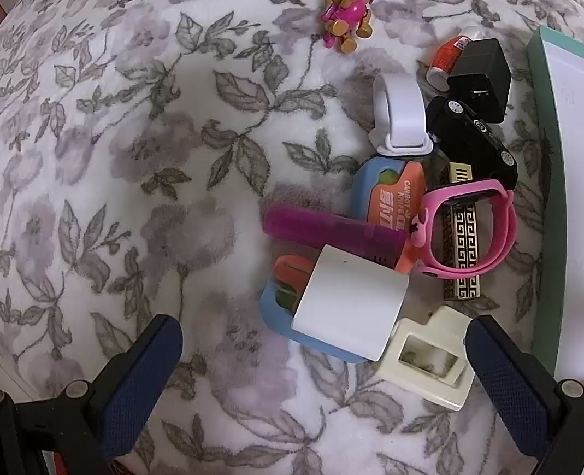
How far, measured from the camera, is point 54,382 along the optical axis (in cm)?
19.4

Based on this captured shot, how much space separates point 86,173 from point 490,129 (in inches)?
11.45

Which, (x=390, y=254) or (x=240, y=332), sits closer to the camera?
(x=390, y=254)

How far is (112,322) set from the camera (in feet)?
0.652

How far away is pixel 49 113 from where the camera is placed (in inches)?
9.91

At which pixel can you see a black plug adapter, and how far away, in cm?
(482,81), 16.4 cm

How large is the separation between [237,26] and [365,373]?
0.278m

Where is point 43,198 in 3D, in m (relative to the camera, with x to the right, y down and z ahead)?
(-0.214, -0.030, 0.229)

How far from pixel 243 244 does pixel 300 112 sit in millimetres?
96

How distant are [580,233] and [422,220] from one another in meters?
0.140

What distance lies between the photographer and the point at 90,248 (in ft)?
0.697

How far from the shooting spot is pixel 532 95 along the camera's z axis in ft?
0.655

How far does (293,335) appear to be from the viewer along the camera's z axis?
171mm

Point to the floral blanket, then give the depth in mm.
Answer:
(105, 152), 229 mm

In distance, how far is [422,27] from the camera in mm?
224

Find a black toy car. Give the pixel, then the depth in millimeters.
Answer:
(474, 144), 170 millimeters

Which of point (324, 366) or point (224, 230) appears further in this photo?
point (224, 230)

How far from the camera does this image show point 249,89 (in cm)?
22.5

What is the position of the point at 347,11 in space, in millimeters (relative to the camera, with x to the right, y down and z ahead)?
(37, -163, 201)

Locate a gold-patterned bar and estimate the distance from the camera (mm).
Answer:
[460,278], 154 mm

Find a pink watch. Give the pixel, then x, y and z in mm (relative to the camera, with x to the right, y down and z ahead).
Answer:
(466,229), at (96, -4, 167)

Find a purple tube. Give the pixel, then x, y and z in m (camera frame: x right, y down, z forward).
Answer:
(318, 226), at (0.014, -0.006, 0.176)

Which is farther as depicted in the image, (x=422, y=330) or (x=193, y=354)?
(x=193, y=354)
